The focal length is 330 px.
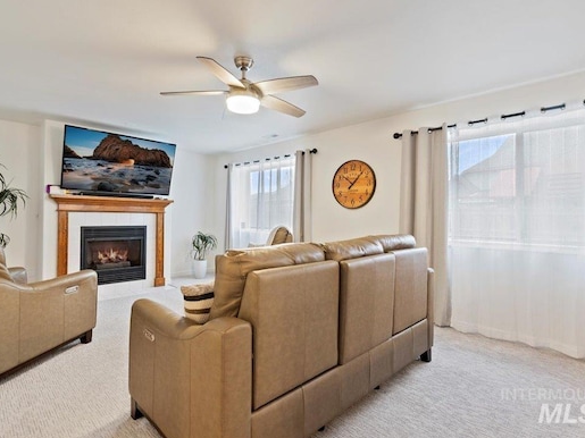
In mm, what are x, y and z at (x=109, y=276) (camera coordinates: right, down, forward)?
(-2805, 877, 4872)

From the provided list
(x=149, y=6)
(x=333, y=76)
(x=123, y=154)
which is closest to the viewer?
(x=149, y=6)

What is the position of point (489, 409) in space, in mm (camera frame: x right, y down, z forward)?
(1248, 1213, 2161)

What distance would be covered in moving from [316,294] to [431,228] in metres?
2.51

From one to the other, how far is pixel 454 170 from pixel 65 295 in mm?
4003

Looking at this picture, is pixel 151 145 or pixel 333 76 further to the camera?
pixel 151 145

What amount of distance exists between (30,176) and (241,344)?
4956 millimetres

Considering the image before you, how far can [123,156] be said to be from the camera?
4745 millimetres

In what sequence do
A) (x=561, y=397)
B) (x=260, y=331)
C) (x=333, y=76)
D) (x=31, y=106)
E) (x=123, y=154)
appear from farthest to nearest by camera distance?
(x=123, y=154), (x=31, y=106), (x=333, y=76), (x=561, y=397), (x=260, y=331)

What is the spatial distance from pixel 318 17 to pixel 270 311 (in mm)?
1861

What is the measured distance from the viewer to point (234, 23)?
215 cm

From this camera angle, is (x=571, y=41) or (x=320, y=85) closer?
(x=571, y=41)

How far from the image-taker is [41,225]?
14.4 ft

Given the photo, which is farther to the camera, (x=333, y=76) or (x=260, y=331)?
(x=333, y=76)

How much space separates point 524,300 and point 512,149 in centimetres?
148

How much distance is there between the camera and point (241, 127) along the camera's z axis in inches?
186

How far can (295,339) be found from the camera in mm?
1629

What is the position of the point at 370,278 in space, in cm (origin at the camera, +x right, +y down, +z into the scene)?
(49, 38, 210)

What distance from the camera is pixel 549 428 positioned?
1.98m

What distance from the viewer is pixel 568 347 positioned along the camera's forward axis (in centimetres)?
305

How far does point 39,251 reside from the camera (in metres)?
4.51

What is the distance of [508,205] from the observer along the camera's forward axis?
11.0ft

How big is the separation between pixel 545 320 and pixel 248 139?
4.46 meters
